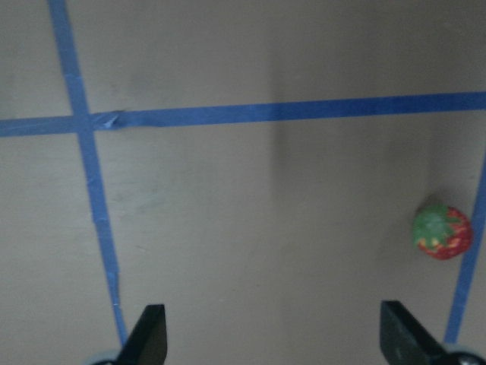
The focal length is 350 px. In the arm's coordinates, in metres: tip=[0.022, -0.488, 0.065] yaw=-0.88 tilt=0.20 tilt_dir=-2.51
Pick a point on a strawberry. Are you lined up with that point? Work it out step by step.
Strawberry: pixel (443, 231)
Spot straight below the gripper: (264, 240)
Error right in the image ~ 0.101 m
Error up in the image ~ 0.015 m
Image right, in the arm's axes = (cos(yaw), sin(yaw)) = (cos(-0.88), sin(-0.88)) = (0.637, -0.771)
Image up, in the arm's axes = (-sin(yaw), cos(yaw)) = (0.771, 0.637)
Move = error right * image right + error up * image up = 0.101 * (0.637, -0.771) + 0.015 * (0.771, 0.637) = (0.076, -0.068) m
Goal = tip + move = (0.022, -0.488) + (0.076, -0.068) = (0.098, -0.556) m
Distance to move = sqrt(0.076**2 + (-0.068)**2) = 0.102 m
Lined up (within 0.02 m)? 0.102 >= 0.02, so no
